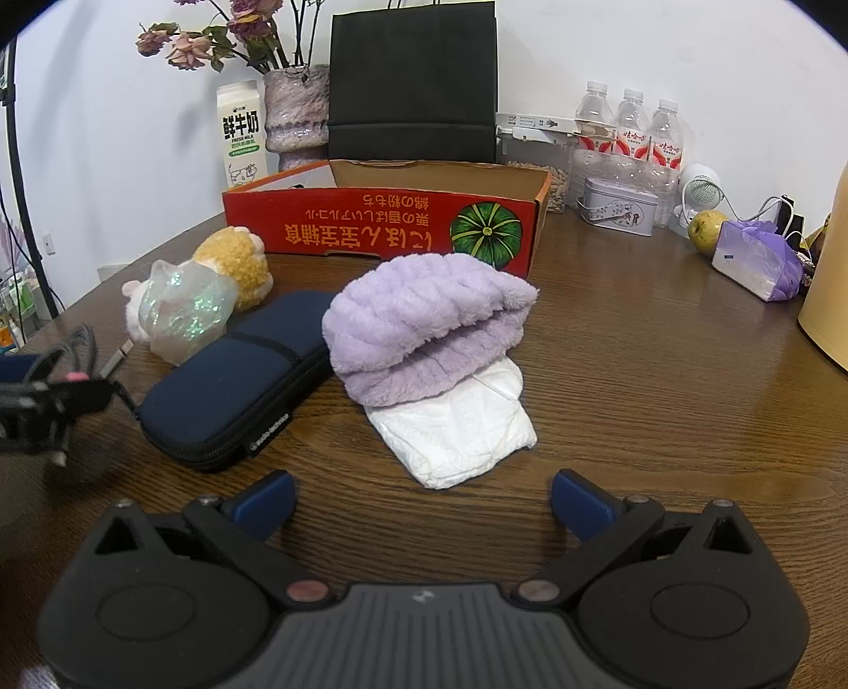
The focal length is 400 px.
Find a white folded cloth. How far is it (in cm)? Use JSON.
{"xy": [461, 430], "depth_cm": 16.3}
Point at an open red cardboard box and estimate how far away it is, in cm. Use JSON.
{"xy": [371, 223], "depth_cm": 32.2}
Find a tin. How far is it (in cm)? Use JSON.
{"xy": [618, 207], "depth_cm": 46.1}
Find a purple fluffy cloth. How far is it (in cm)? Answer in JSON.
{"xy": [424, 318], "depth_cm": 15.9}
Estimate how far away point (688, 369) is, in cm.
22.2
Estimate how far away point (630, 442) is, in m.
0.17
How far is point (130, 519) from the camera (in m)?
0.07
